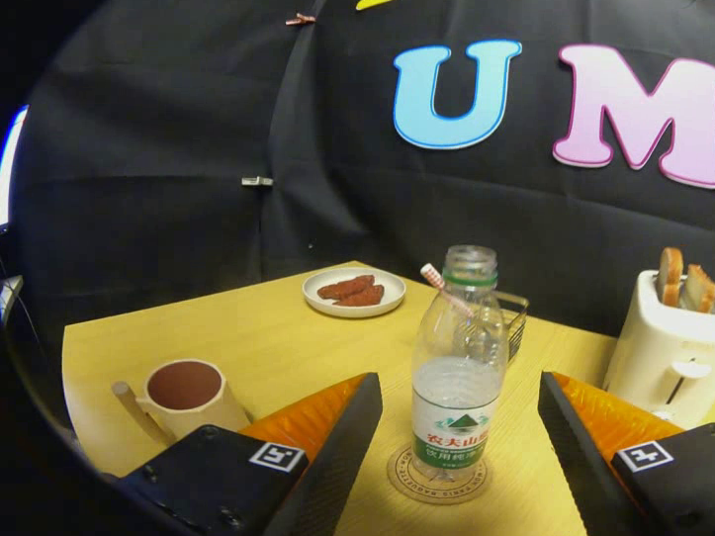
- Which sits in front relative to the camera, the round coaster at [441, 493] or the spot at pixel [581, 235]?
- The round coaster at [441, 493].
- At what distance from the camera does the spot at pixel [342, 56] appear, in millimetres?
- 797 millimetres.
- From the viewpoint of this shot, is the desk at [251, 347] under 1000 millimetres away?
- Yes.
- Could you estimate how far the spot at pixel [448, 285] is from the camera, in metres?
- 0.171 metres.
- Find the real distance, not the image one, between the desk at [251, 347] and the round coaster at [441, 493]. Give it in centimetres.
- 35.4 centimetres.
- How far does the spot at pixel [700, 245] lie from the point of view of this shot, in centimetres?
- 31.0 centimetres.
